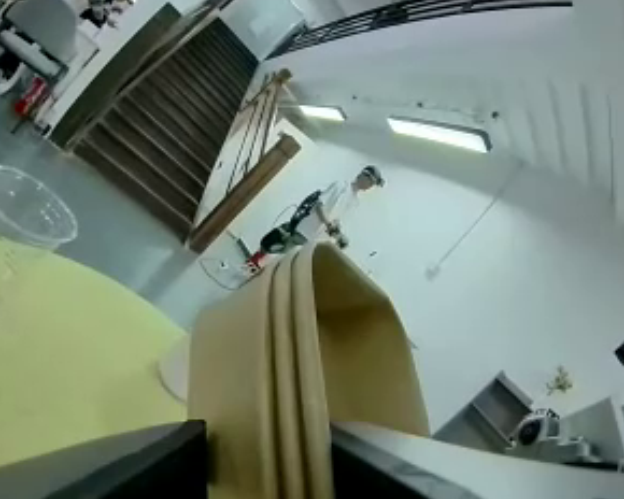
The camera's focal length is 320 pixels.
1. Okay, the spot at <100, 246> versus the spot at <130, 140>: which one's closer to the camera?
The spot at <100, 246>
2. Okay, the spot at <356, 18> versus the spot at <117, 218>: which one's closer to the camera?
The spot at <117, 218>
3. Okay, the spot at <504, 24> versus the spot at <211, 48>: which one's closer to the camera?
The spot at <504, 24>
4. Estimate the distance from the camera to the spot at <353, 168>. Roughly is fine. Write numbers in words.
Three hundred ninety-four centimetres
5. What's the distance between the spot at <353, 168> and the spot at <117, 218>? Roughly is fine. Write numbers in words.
Two hundred eighty-five centimetres
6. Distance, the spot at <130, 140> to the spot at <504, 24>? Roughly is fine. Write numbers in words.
Two hundred ninety-two centimetres
